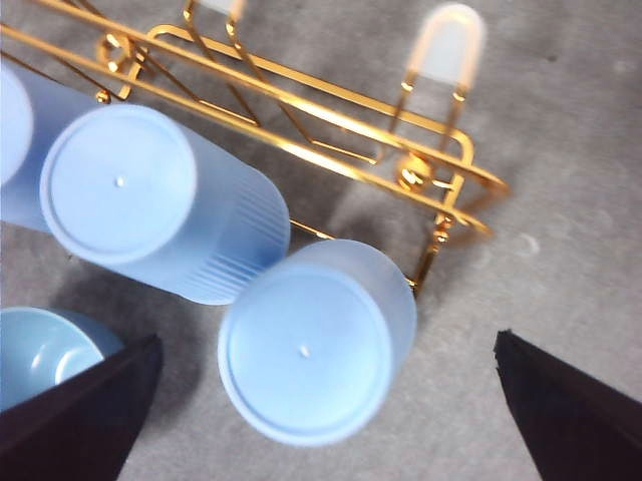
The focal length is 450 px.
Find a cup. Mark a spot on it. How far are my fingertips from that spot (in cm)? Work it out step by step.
Where the fingertips would meet: at (332, 347), depth: about 12.3 cm
Cup: at (315, 338), depth: about 14.3 cm
Ahead = object depth - fingertip depth = 14.3 - 12.3 = 2.0 cm
Right of the fingertips: about -0.5 cm
Down from the fingertips: about 0.2 cm
Total distance = sqrt(ahead^2 + right^2 + down^2) = sqrt(2.0^2 + (-0.5)^2 + 0.2^2) = 2.1 cm
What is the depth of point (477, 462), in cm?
27.4
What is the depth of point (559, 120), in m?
0.268
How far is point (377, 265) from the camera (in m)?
0.189
